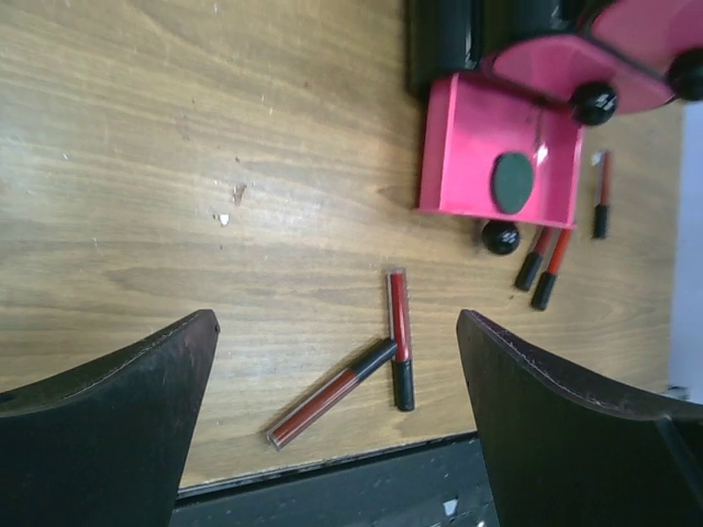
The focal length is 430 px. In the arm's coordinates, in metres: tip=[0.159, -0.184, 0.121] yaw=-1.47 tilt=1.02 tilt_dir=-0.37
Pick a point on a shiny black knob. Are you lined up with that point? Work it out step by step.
Shiny black knob: at (594, 99)
Where the gripper would land if lowered vertically: (224, 300)
Offset right in the picture ≈ 0.209 m
Offset up in the picture ≈ 0.128 m
Picture right, in the arm's axes = (cos(yaw), sin(yaw)) = (cos(-1.47), sin(-1.47)) = (0.101, -0.995)
Picture up, in the arm's axes = (-sin(yaw), cos(yaw)) = (0.995, 0.101)
Move = offset right * picture right + offset up * picture up = 0.209 * (0.101, -0.995) + 0.128 * (0.995, 0.101) = (0.148, -0.195) m
Goal = tip + move = (0.159, -0.184) + (0.148, -0.195) = (0.307, -0.379) m
Length of the move = sqrt(0.148^2 + (-0.195)^2) = 0.245 m
Lined up (within 0.02 m)? 0.245 >= 0.02, so no
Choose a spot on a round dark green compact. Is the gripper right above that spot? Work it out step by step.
Round dark green compact: at (513, 175)
Where the gripper would land if lowered vertically: (224, 300)
Offset right in the picture ≈ 0.241 m
Offset up in the picture ≈ 0.095 m
Picture right, in the arm's axes = (cos(yaw), sin(yaw)) = (cos(-1.47), sin(-1.47)) = (0.101, -0.995)
Picture up, in the arm's axes = (-sin(yaw), cos(yaw)) = (0.995, 0.101)
Move = offset right * picture right + offset up * picture up = 0.241 * (0.101, -0.995) + 0.095 * (0.995, 0.101) = (0.119, -0.230) m
Goal = tip + move = (0.159, -0.184) + (0.119, -0.230) = (0.278, -0.414) m
Length of the move = sqrt(0.119^2 + (-0.230)^2) = 0.259 m
Lined up (within 0.02 m)? 0.259 >= 0.02, so no
